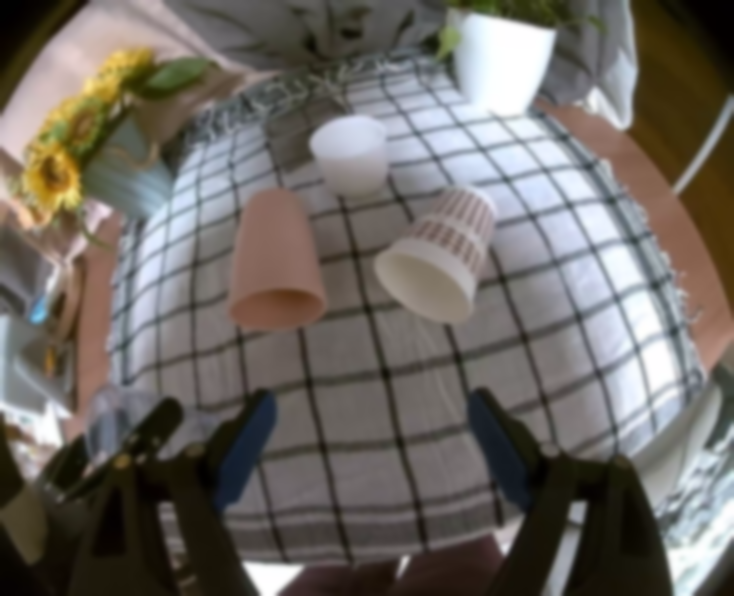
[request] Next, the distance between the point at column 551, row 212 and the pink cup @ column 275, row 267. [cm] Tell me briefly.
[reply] Around 25.9 centimetres.
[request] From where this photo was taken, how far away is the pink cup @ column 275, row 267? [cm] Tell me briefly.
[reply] Approximately 17.6 centimetres.
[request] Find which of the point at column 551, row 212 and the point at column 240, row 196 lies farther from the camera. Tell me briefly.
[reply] The point at column 240, row 196 sits farther back.
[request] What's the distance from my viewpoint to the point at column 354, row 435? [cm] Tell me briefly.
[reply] Depth: 19.7 centimetres.
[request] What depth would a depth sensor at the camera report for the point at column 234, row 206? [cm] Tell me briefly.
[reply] Its depth is about 29.0 centimetres.
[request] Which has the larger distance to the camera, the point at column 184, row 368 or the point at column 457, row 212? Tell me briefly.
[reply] My answer is the point at column 184, row 368.
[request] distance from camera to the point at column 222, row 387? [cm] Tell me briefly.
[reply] Depth: 22.3 centimetres.
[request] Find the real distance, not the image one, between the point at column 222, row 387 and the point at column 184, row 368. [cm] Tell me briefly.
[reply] Somewhere around 5.6 centimetres.
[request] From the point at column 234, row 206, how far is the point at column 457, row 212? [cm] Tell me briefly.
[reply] ~25.4 centimetres
